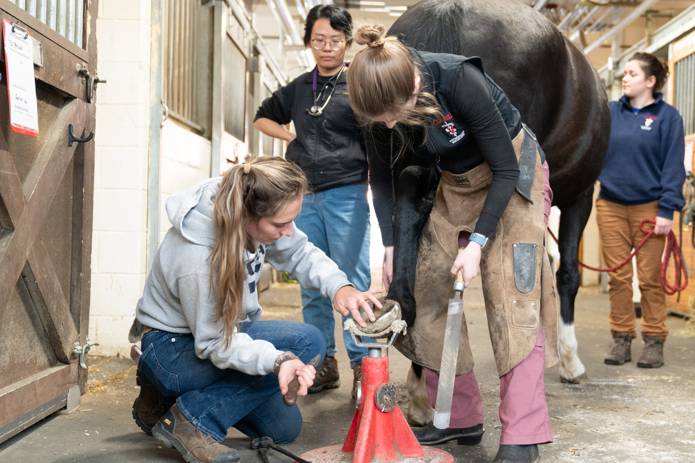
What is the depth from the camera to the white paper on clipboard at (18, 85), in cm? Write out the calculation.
Opposite edges: (16, 26), (26, 134)
Real size across the line of sight ≈ 28.6 cm
Size in the image = √((26 - 16)² + (134 - 26)²) = 108 px
Focal length ≈ 660 px
Distance = focal length × real size / size in the image = 660 × 28.6 / 108 = 174.8 cm
